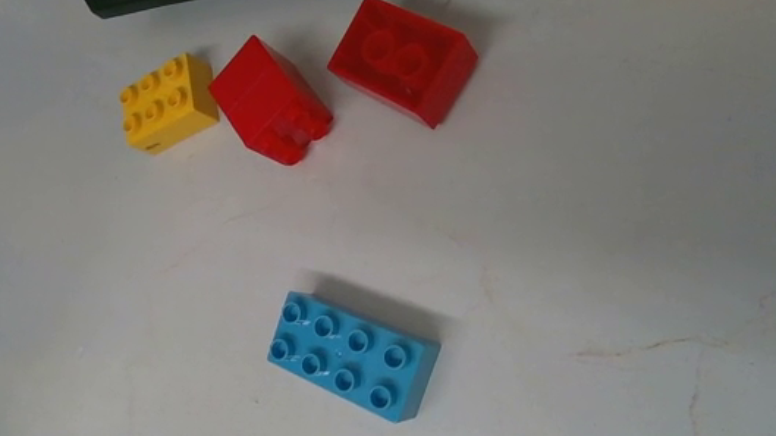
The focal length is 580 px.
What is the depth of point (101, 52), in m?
0.346
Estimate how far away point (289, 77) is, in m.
0.240
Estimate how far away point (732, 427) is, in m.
0.176
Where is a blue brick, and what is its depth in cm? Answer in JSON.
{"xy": [364, 361], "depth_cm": 22.1}
